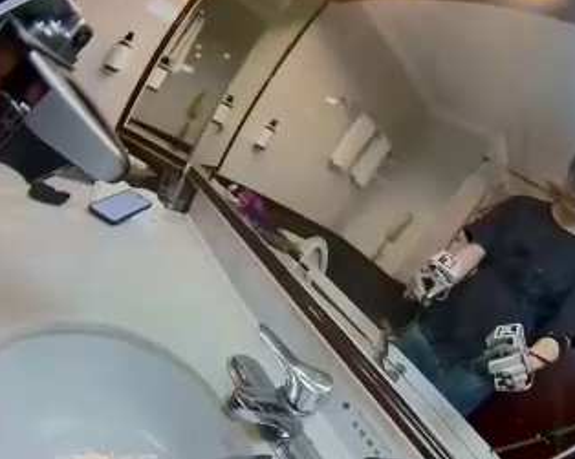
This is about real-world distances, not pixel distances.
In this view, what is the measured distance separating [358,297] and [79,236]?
5.868 feet

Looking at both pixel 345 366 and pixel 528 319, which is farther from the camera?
pixel 528 319

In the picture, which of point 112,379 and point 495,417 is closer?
point 112,379

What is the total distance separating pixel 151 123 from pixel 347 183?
124.7 centimetres

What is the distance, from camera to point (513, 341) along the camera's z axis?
452 mm

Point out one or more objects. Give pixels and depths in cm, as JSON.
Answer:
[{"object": "faucet", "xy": [282, 394], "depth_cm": 28.6}]

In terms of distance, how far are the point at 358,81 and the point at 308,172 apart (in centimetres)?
63.2

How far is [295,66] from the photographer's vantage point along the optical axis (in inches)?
57.27

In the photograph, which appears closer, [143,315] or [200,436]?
[200,436]

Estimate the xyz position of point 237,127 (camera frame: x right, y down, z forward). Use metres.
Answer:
(-0.260, -0.535, 1.480)

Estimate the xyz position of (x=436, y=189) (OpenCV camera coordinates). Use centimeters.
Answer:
(101.3, -32.4, 181.2)

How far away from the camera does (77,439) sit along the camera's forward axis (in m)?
0.179

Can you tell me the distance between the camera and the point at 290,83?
1481 millimetres

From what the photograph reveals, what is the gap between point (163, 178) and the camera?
997 mm

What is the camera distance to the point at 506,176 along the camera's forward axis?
65.55 inches

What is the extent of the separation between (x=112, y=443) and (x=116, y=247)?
0.406 m

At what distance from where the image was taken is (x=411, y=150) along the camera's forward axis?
2.005 meters

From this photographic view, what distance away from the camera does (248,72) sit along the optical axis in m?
1.381
